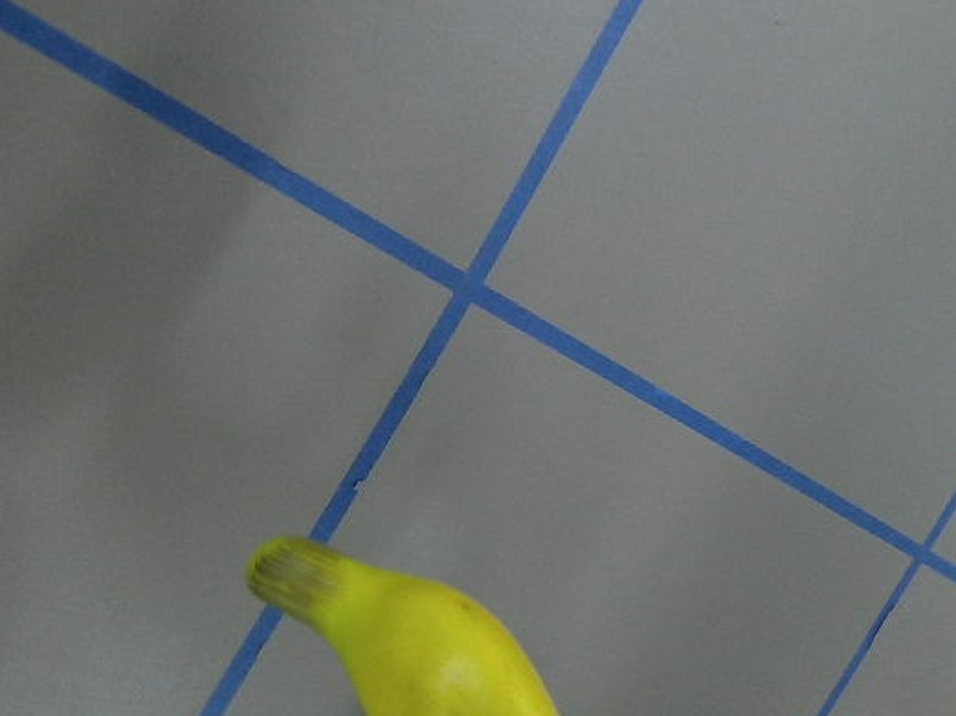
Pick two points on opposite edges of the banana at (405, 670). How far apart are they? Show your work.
True size ≈ 3.4 cm
Endpoints: (362, 705), (485, 609)
Size in the image = sqrt((485 - 362)^2 + (705 - 609)^2) = 156 px
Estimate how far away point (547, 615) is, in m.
0.45
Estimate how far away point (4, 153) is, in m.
0.29
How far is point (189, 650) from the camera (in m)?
0.38
